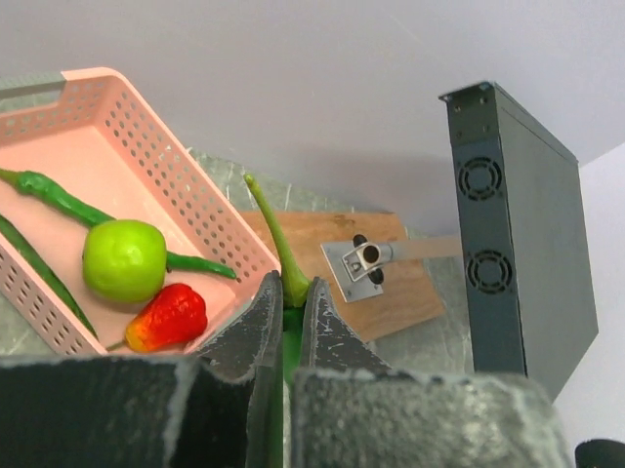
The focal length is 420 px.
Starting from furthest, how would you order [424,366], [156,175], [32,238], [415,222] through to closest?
[415,222] > [424,366] > [156,175] > [32,238]

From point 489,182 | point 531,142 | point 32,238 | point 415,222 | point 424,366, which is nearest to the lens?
point 489,182

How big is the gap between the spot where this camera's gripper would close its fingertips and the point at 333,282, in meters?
0.48

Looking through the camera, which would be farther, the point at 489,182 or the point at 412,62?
the point at 412,62

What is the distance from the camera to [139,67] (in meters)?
0.48

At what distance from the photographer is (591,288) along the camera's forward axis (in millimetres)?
646

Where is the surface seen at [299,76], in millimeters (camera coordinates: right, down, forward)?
(-16, -197, 527)

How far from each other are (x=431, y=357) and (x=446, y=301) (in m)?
0.17

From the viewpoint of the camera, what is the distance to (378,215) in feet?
2.68

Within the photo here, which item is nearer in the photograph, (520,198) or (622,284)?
(520,198)

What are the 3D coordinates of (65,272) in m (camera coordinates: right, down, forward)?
(-0.232, 0.036, 0.398)

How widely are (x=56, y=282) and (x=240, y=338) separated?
340 mm

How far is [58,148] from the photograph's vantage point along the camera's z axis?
1.504 feet

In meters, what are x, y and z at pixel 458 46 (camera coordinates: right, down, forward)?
(0.182, -0.233, 0.518)

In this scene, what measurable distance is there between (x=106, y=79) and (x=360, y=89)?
0.31 meters

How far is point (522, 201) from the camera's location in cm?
37.4

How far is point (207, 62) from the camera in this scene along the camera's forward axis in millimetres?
486

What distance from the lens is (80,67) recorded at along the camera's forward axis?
46.9cm

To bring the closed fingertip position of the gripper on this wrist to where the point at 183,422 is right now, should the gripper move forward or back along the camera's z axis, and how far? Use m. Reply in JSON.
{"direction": "back", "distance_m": 0.115}

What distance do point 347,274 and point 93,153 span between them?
1.251 feet

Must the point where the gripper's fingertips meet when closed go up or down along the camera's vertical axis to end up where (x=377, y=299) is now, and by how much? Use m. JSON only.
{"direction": "down", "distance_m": 0.088}

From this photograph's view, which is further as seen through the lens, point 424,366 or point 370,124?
point 424,366

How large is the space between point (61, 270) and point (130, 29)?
0.25 m

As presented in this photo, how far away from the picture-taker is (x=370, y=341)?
635 mm

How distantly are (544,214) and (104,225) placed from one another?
0.44 m

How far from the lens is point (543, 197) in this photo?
0.44 m

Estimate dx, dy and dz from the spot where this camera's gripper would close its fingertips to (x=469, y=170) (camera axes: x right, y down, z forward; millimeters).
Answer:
(139, -74, 212)
